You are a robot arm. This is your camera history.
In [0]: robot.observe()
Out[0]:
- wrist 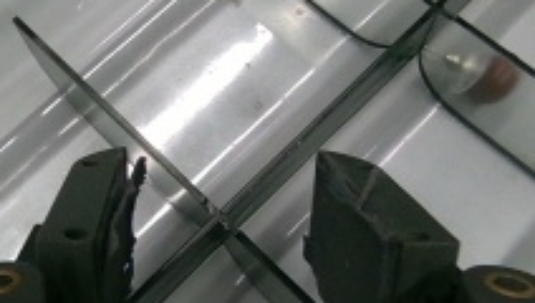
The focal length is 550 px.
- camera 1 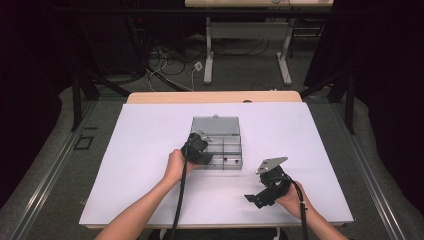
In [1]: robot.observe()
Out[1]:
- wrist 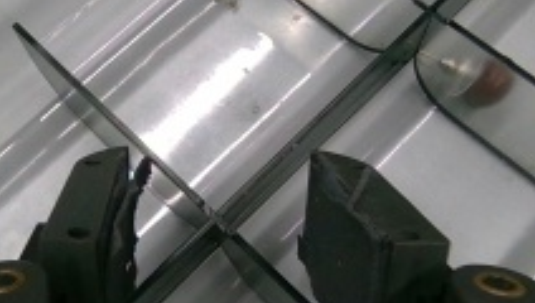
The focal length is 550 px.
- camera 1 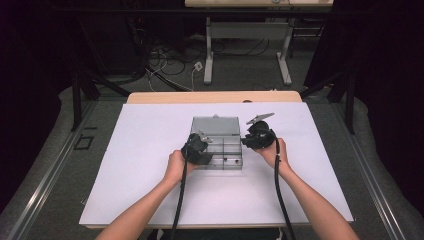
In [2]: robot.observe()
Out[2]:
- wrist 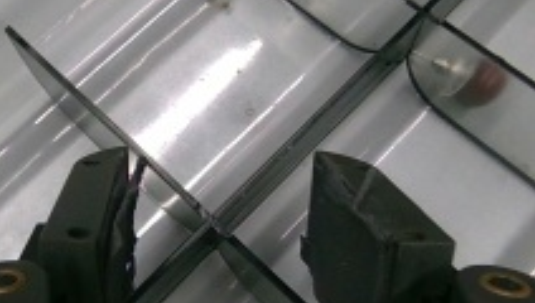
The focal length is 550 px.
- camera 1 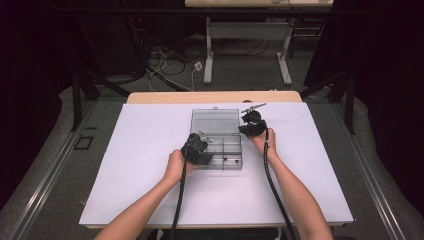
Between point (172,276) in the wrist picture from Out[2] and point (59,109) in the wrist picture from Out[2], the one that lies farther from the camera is point (59,109) in the wrist picture from Out[2].
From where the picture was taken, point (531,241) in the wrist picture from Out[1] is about 123mm away.
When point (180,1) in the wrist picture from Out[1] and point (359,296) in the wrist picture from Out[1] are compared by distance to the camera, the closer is point (359,296) in the wrist picture from Out[1].
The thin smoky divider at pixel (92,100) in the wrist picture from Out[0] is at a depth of 115mm.
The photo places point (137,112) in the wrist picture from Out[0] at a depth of 129mm.
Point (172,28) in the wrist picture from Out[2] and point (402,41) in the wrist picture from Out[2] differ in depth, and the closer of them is point (402,41) in the wrist picture from Out[2].
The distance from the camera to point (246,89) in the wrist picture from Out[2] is 134mm.
